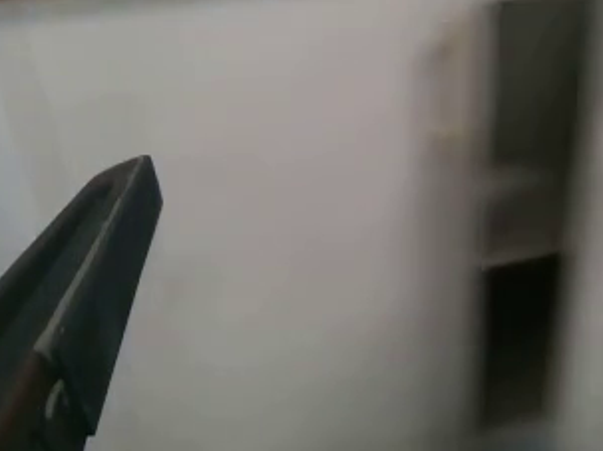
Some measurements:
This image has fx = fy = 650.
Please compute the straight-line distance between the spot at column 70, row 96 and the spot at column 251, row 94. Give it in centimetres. 16.4
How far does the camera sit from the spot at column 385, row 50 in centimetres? 64.1
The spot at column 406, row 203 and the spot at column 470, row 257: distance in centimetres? 12.6
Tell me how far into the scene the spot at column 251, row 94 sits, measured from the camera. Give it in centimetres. 63.5
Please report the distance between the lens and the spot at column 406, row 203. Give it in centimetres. 73.6
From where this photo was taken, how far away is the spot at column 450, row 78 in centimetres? 66.5
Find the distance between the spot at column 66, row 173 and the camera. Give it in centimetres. 63.3
